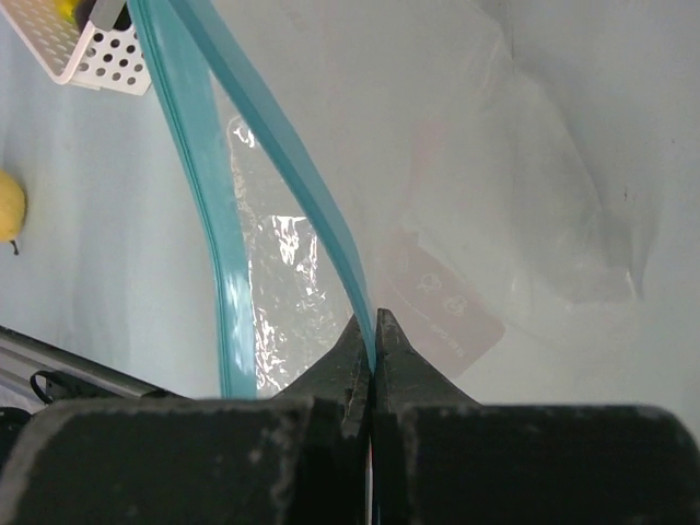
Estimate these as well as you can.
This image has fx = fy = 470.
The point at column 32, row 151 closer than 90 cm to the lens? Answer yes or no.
Yes.
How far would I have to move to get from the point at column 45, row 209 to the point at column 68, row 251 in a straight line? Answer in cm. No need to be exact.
7
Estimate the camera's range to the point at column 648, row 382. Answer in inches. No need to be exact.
11
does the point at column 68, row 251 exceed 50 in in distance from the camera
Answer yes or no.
No.
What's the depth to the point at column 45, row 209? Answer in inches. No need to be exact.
23
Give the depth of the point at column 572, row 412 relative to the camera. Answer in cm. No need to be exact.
3
